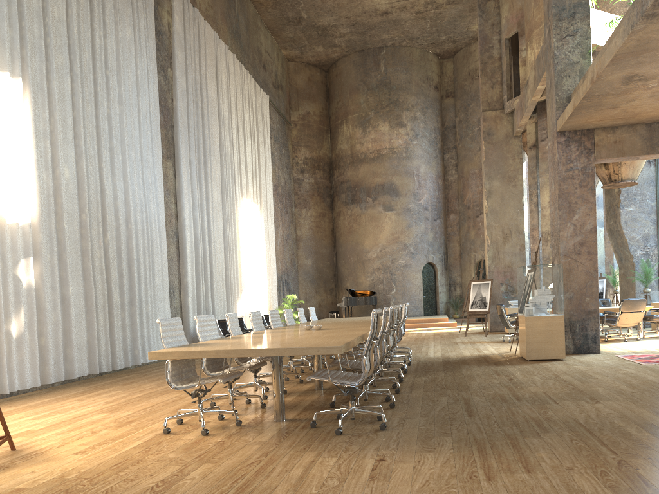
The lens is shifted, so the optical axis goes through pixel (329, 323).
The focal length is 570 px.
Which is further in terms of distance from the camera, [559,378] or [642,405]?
[559,378]

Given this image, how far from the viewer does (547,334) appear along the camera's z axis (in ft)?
29.7

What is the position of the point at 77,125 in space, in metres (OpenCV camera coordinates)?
(-4.12, -3.24, 9.25)

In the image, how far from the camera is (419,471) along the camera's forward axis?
11.8 ft

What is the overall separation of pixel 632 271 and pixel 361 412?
1368cm

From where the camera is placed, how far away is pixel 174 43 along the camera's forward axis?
1304 centimetres

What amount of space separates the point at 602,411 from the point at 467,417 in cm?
120

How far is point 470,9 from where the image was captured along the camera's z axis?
2069cm

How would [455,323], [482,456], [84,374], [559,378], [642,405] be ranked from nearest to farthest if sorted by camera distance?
1. [482,456]
2. [642,405]
3. [559,378]
4. [84,374]
5. [455,323]

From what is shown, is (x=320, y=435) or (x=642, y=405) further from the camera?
(x=642, y=405)

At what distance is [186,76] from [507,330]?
34.9ft

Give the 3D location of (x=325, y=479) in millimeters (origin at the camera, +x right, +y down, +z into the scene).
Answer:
(-22, 968, 3506)

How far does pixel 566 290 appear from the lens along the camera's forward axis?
32.2 ft

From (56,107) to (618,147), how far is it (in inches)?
360

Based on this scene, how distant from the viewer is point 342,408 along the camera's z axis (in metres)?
5.27

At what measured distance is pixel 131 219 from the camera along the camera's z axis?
10674mm

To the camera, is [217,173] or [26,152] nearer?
[26,152]

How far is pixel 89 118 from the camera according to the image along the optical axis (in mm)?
9631

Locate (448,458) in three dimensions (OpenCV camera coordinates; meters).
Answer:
(0.80, 0.92, 3.83)

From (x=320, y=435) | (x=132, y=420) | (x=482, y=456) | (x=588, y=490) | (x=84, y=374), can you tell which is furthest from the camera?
(x=84, y=374)

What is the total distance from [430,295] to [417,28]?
10563 mm

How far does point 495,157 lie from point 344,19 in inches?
350

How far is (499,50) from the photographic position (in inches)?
650
